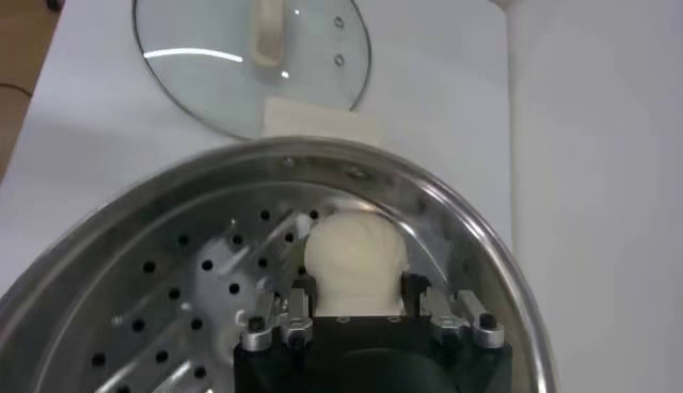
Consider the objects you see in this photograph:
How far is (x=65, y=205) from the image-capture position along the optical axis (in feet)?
1.10

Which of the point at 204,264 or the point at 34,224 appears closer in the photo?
the point at 204,264

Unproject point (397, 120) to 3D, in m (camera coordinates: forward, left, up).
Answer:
(0.483, -0.071, 0.110)

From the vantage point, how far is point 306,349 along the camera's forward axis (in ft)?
0.47

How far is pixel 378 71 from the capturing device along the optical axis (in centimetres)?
48.9

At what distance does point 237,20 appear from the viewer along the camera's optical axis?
0.44m

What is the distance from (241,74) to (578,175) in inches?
17.36

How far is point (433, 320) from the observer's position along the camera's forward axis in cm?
15.7

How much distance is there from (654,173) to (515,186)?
6.72 inches

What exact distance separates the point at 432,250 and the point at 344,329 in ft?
0.46

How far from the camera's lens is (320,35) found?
0.47 meters

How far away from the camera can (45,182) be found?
0.33 m

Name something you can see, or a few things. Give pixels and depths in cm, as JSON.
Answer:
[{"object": "perforated tray", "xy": [192, 310], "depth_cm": 21.8}]

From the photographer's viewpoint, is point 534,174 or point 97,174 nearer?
point 97,174

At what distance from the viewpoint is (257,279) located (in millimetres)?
236

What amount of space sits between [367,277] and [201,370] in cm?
11.6

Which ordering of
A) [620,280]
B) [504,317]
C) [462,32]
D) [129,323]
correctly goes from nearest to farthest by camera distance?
[129,323]
[504,317]
[620,280]
[462,32]

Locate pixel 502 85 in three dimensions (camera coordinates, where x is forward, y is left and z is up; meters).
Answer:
(0.562, -0.250, 0.183)
